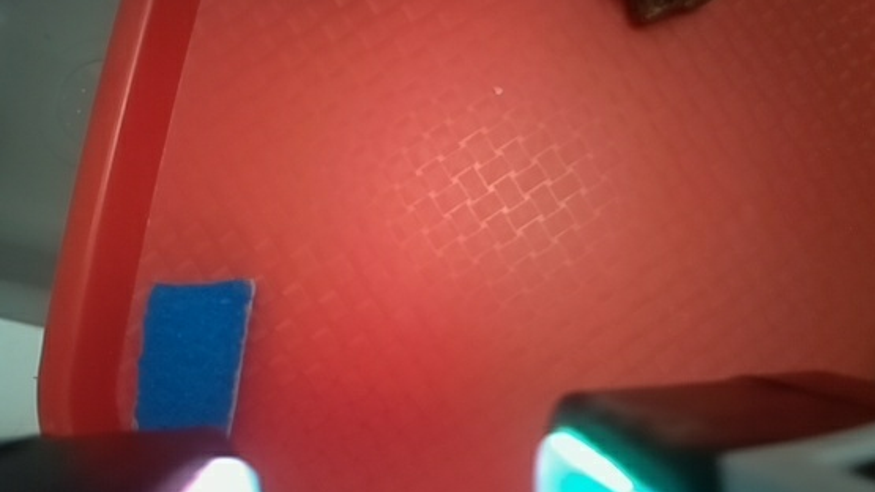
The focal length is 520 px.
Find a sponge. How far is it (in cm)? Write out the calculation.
Position in the image: (196, 322)
Edges: (142, 349), (239, 360)
Size in the image = sqrt((239 - 142)^2 + (360 - 349)^2) = 98 px
Actual size ≈ 3.1 cm
Distance from the camera = focal length * actual size / size in the image = 520 * 3.1 / 98 = 16.4 cm
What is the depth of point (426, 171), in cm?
16.5
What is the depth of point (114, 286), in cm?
15.6
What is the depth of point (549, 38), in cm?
16.5
